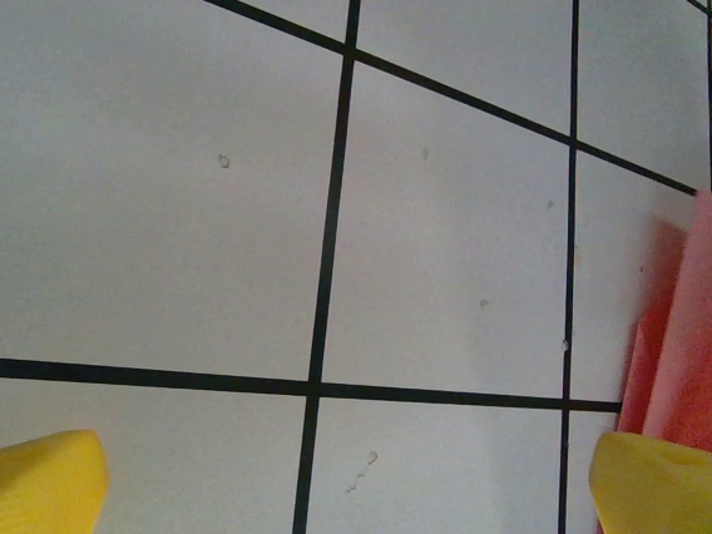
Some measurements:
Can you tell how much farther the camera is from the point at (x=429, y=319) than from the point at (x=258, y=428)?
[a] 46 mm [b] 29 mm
b
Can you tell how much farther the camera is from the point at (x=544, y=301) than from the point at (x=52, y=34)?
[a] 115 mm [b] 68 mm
b
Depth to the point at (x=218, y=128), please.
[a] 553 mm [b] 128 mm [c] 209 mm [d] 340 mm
b
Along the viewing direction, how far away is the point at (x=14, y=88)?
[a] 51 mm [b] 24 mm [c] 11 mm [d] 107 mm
d
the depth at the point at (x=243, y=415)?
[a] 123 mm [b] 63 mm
a
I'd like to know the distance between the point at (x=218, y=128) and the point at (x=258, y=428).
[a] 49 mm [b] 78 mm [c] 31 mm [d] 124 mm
b
